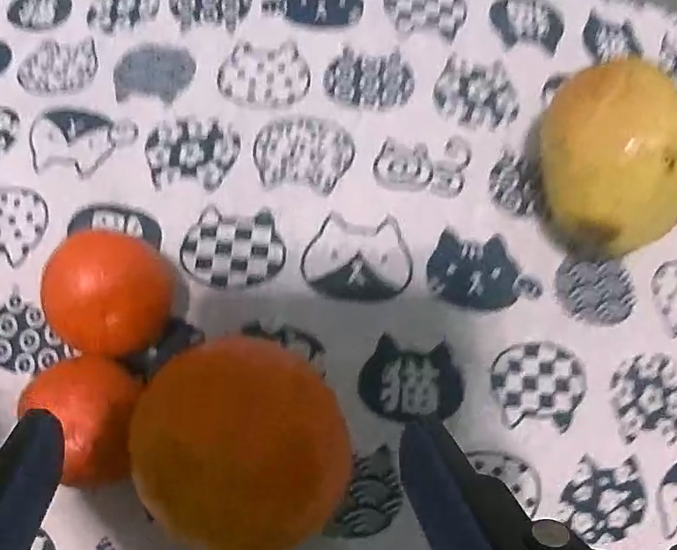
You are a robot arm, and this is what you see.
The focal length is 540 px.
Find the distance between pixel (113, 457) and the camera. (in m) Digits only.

0.146

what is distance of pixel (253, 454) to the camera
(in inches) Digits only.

5.1

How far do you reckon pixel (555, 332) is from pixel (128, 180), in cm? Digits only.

18.7

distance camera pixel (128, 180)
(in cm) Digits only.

21.4

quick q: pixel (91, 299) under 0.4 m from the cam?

Yes

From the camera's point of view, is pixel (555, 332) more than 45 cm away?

No

